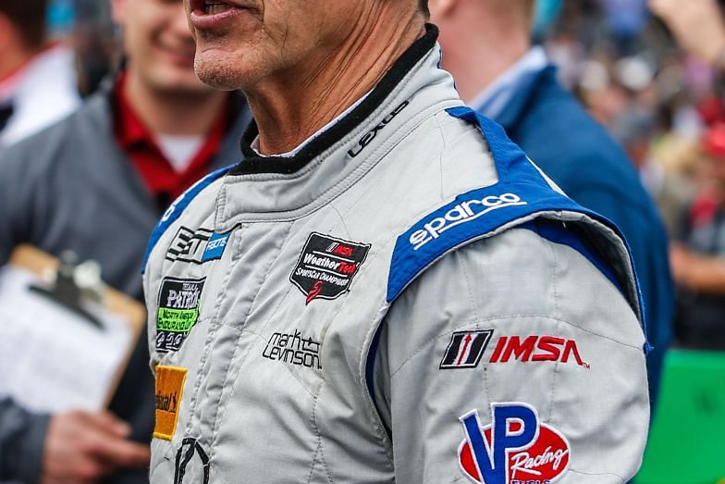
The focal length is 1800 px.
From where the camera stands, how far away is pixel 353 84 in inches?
76.5

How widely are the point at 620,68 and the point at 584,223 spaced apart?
15.5 meters

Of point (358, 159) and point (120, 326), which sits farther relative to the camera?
point (120, 326)

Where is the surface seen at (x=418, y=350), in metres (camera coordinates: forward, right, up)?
(1.69, 0.05, -0.10)

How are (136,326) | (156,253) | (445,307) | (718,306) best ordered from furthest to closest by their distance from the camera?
(718,306) → (136,326) → (156,253) → (445,307)

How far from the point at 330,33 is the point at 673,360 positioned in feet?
5.91

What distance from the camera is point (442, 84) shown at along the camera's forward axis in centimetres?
196

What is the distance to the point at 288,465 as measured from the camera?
1.77m

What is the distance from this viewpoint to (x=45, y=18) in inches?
211

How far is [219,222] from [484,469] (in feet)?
1.62

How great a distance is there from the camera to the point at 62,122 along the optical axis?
131 inches

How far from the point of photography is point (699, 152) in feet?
35.9

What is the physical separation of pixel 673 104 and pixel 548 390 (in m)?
14.4

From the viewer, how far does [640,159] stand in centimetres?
1055

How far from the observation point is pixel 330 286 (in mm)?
1786

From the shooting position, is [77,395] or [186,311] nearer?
[186,311]

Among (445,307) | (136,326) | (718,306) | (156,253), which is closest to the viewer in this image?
(445,307)

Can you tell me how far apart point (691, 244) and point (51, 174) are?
6135 mm

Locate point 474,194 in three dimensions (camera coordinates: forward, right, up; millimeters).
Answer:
(1757, 109, 46)

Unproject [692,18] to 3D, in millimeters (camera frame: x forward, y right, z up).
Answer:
(3825, 700, 473)

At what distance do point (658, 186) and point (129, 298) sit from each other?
8491mm

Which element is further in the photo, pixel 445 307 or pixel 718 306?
pixel 718 306

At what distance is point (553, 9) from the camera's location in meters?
19.6
